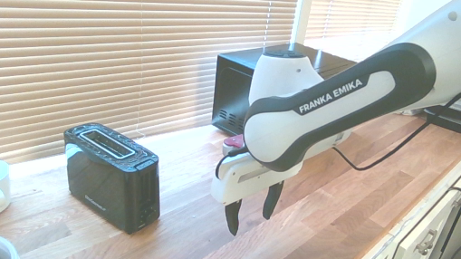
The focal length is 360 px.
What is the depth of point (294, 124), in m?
0.428
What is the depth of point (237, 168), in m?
0.578
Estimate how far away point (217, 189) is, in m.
0.587
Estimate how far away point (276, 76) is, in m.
0.538
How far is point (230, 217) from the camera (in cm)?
65.8
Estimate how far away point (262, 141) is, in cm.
45.1
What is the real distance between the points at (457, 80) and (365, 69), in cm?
8.8
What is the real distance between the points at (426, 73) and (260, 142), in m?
0.206
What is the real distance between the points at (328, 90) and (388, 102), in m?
0.066
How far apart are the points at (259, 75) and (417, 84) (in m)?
0.260
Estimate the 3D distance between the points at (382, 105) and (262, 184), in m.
0.329
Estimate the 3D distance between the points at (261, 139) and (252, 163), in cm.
15.5
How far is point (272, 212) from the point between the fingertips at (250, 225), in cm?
5.0
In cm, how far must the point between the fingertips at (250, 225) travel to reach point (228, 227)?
5.1
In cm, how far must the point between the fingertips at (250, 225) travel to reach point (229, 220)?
6.2
